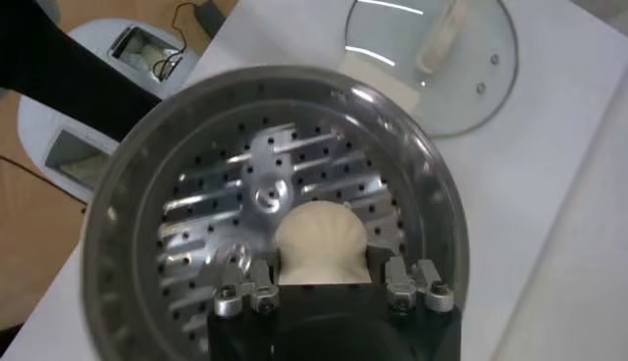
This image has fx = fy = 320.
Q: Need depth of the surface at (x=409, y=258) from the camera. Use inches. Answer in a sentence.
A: The surface at (x=409, y=258) appears at a camera distance of 12.4 inches.
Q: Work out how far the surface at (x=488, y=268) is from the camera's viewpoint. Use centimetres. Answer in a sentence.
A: Along the camera's viewing axis, the surface at (x=488, y=268) is 49.1 centimetres out.
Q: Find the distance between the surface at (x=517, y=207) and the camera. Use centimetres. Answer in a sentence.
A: Relative to the camera, the surface at (x=517, y=207) sits at a depth of 50.5 centimetres.
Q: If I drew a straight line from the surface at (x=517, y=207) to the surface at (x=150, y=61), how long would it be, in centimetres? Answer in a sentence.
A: The surface at (x=517, y=207) and the surface at (x=150, y=61) sit about 111.2 centimetres from each other.
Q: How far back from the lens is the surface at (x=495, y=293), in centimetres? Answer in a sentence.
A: The surface at (x=495, y=293) sits 48.8 centimetres from the camera.
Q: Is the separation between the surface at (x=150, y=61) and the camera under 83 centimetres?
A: Nope.
